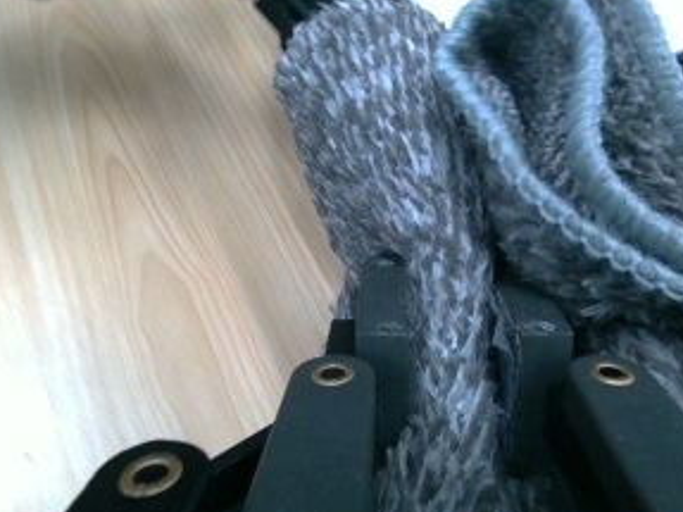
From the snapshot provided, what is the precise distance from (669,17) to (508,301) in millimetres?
282

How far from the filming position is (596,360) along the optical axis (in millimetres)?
69

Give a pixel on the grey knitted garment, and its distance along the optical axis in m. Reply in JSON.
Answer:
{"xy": [560, 201], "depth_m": 0.082}

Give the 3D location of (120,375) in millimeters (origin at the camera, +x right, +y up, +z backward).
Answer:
(-85, -46, -211)

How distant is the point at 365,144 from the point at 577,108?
0.127 feet

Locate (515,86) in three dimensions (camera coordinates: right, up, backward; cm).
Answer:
(3.5, 3.4, -10.2)

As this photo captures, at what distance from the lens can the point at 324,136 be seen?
10.9cm

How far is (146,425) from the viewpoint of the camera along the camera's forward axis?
0.201m

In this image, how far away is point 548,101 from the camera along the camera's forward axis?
9.2 centimetres

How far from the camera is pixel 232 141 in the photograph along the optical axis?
257 mm

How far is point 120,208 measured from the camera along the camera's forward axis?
0.246 meters

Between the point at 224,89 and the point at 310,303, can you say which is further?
the point at 224,89

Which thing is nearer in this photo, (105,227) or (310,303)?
(310,303)

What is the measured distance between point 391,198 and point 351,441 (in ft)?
0.159

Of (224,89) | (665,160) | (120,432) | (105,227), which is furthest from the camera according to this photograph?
(224,89)

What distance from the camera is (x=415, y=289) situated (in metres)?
0.087

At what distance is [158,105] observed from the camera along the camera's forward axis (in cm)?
27.2

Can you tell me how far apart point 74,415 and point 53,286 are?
57 mm
